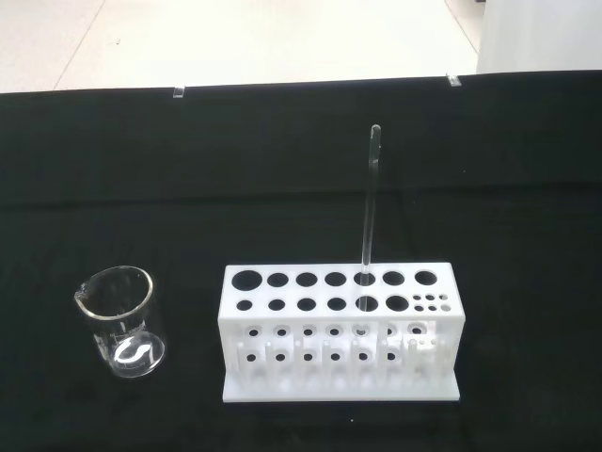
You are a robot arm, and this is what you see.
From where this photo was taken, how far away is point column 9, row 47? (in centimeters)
273.8
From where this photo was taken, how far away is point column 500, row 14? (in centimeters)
166.8
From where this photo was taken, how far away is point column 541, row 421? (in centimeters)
54.6
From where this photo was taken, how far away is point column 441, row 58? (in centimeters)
265.6
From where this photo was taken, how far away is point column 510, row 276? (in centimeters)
68.9
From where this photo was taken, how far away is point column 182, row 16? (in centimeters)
304.6
